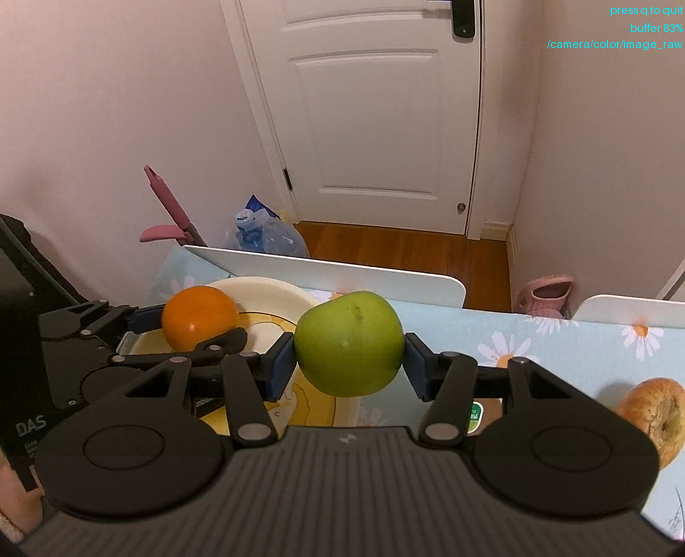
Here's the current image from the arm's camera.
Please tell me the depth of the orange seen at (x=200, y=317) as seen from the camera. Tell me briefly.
Maybe 198 millimetres.
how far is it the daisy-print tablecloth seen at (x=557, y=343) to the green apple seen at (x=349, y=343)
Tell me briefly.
Somewhere around 196 millimetres.
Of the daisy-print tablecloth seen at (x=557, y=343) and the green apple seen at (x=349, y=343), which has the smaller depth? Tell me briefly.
The green apple is the nearer one.
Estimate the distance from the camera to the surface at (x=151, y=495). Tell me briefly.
Around 34 millimetres.
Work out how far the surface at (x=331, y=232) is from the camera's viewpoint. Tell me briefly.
I'd say 1448 millimetres.
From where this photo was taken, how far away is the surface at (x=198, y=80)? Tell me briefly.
It's about 784 millimetres away.
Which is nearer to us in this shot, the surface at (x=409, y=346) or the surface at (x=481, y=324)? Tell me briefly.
Looks like the surface at (x=409, y=346).
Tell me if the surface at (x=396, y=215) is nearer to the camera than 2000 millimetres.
yes
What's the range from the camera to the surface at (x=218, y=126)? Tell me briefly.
Estimated at 932 millimetres.
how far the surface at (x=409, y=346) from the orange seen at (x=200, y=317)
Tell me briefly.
Estimated: 145 millimetres.
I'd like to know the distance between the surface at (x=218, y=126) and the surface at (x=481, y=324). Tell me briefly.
I get 1010 millimetres.
